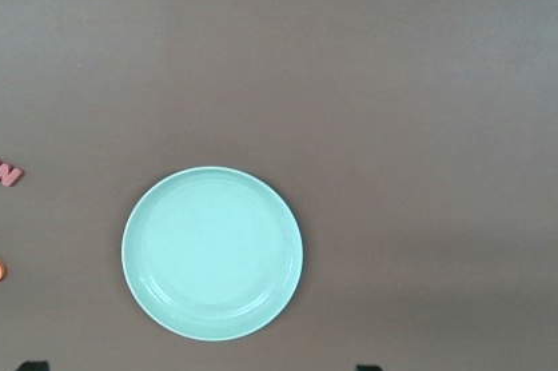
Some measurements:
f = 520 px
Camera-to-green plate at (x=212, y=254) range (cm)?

58.6 cm.

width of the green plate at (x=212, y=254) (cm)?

20.0 cm.

